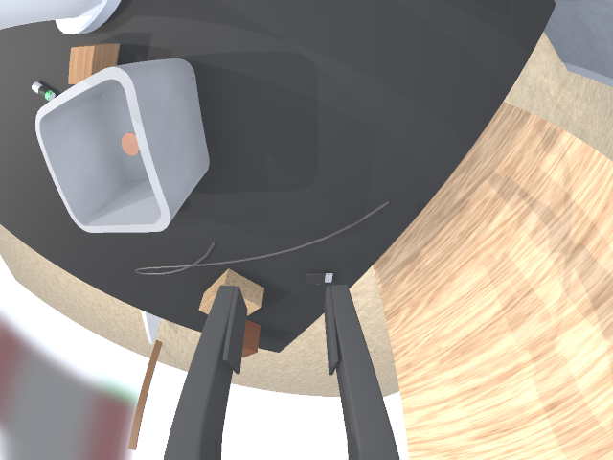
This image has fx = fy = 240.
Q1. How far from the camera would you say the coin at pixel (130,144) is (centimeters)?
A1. 17.2 centimeters from the camera.

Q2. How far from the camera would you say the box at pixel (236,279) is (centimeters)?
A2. 28.0 centimeters from the camera.

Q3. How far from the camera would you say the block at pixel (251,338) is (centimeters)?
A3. 34.5 centimeters from the camera.

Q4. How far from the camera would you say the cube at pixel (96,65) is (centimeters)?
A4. 10.3 centimeters from the camera.

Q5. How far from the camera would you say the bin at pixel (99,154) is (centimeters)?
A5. 15.7 centimeters from the camera.

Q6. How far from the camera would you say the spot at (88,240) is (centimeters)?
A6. 25.7 centimeters from the camera.

